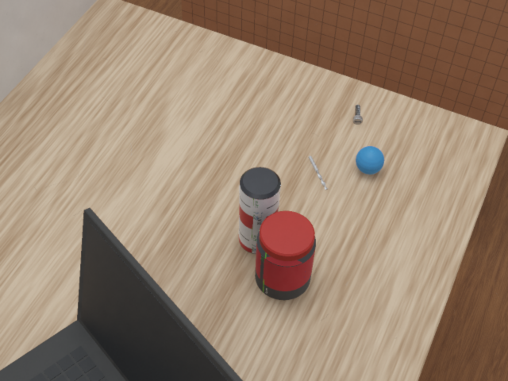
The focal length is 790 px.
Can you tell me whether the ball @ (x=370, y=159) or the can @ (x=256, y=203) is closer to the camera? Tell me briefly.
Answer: It looks like the can is nearer.
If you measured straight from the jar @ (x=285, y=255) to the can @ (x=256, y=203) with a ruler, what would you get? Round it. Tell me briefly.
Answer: Roughly 8 centimeters.
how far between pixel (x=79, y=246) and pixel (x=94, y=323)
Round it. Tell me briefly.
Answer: Close to 16 centimeters.
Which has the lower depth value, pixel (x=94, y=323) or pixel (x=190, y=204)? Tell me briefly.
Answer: pixel (x=94, y=323)
